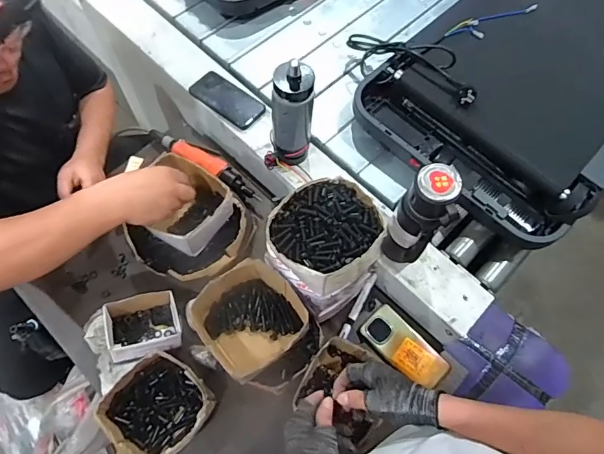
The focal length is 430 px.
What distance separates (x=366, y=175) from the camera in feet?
2.969

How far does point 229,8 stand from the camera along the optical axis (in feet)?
3.337

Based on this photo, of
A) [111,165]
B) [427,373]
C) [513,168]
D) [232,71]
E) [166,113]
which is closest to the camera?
[427,373]

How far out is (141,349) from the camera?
0.739m

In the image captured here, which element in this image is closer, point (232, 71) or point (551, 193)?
point (551, 193)

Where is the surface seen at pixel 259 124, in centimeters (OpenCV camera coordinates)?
(-8.9, -21.3, 90.7)

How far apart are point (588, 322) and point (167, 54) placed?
1672 millimetres

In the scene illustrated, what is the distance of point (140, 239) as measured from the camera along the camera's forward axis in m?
0.809

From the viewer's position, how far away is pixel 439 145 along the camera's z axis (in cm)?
87.5

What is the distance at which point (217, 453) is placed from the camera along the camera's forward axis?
2.371ft

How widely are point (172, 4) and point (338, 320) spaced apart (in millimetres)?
872

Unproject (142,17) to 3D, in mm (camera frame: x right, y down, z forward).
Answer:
(-378, -496, 1027)

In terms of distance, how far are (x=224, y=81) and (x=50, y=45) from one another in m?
0.347

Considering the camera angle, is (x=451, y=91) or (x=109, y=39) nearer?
(x=451, y=91)

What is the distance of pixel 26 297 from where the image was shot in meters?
0.813

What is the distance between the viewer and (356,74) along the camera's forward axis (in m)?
0.981

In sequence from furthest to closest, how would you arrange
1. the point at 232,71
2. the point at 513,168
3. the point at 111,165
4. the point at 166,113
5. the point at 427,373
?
1. the point at 166,113
2. the point at 111,165
3. the point at 232,71
4. the point at 513,168
5. the point at 427,373

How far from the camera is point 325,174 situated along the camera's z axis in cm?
87.6

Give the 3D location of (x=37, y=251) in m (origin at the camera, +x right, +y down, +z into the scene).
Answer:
(-0.377, 0.036, 0.618)

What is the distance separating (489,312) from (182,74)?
988mm

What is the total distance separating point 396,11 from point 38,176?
2.991ft

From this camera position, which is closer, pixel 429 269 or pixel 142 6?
pixel 429 269

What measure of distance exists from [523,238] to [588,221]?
1.257 meters
